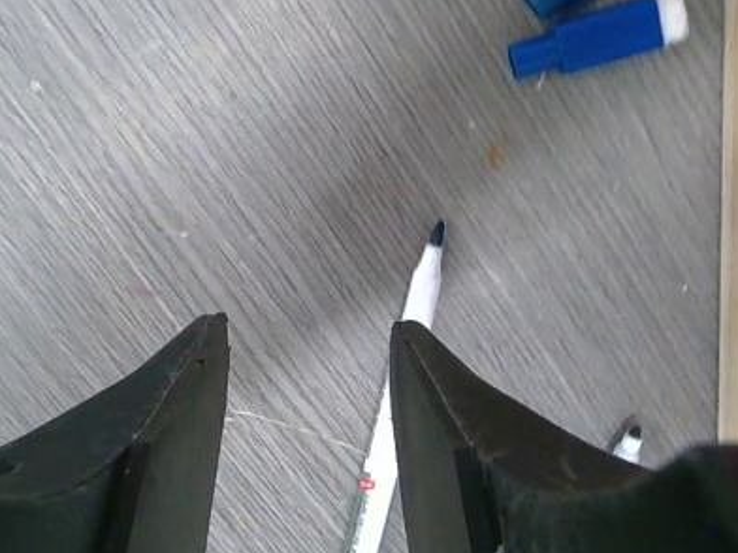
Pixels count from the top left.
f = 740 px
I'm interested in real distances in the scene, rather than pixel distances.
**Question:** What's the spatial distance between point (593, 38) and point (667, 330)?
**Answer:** 87 millimeters

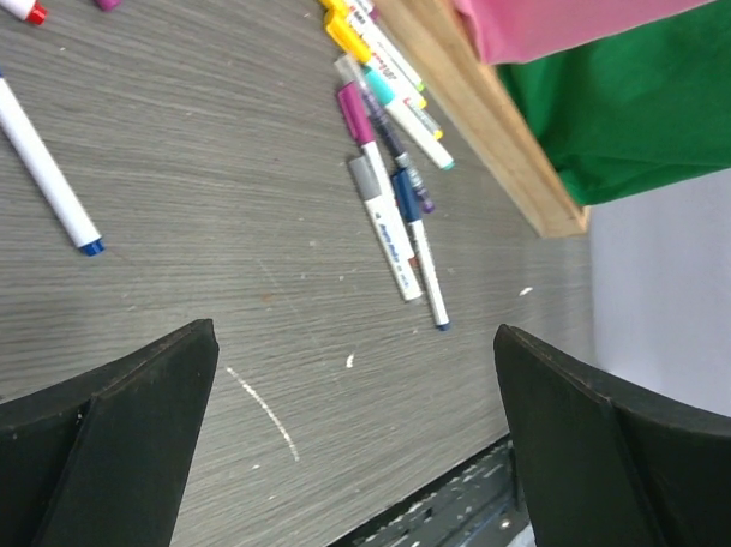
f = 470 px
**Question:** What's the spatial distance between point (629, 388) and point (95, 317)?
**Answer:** 201 millimeters

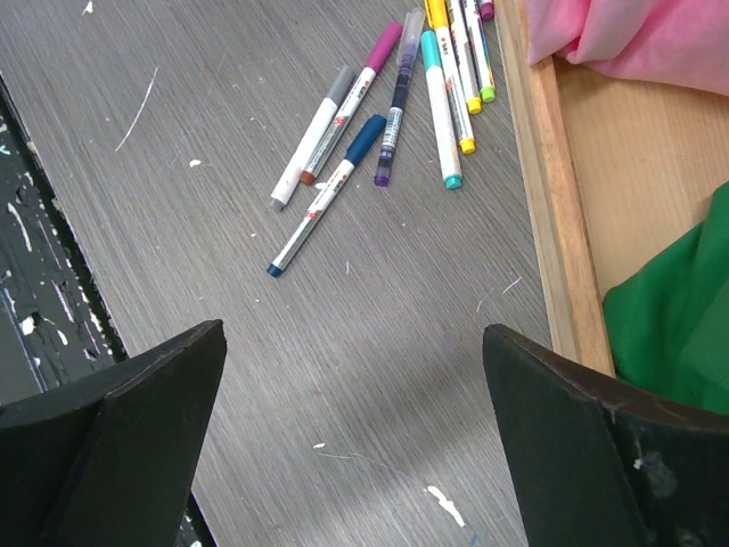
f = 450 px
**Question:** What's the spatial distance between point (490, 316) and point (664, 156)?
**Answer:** 160 millimeters

